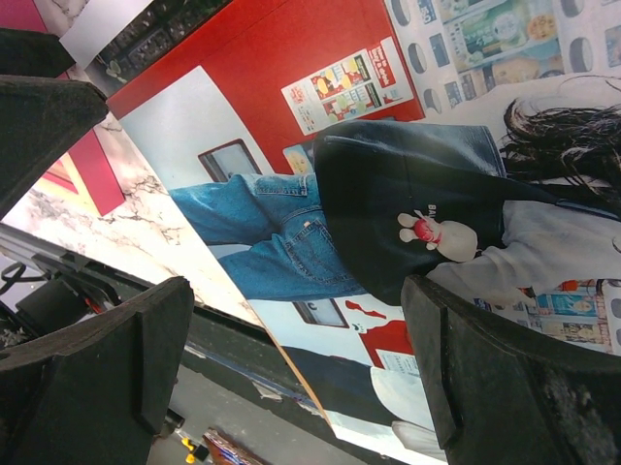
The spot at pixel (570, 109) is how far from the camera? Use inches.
3.5

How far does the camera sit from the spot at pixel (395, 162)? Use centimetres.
12.3

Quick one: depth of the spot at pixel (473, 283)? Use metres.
0.136

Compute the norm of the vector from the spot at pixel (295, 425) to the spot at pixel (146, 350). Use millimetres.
296

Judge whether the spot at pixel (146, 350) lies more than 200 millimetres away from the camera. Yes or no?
no

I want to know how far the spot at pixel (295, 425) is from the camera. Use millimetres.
361

